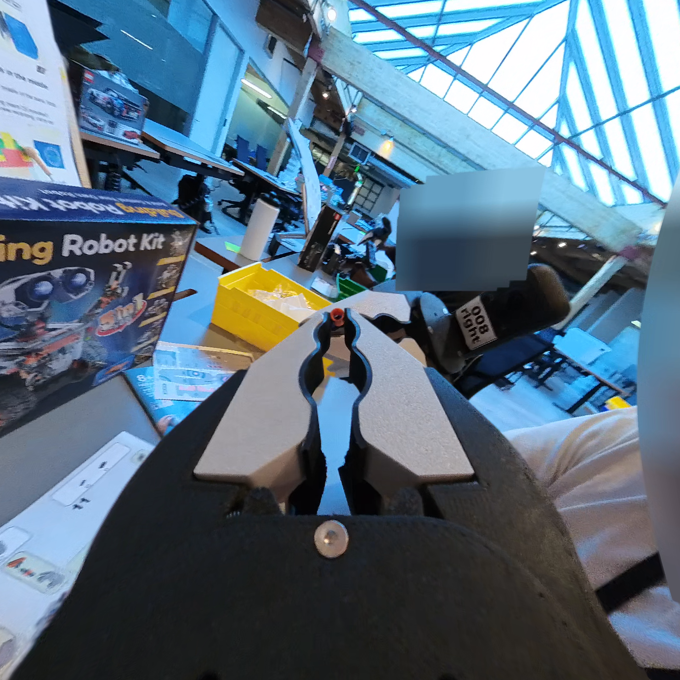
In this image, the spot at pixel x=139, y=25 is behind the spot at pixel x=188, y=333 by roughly 3.21 m.
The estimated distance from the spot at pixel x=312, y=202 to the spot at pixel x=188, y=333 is 1.04 m.
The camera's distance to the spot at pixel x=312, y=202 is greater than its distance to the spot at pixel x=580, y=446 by 0.99 m.
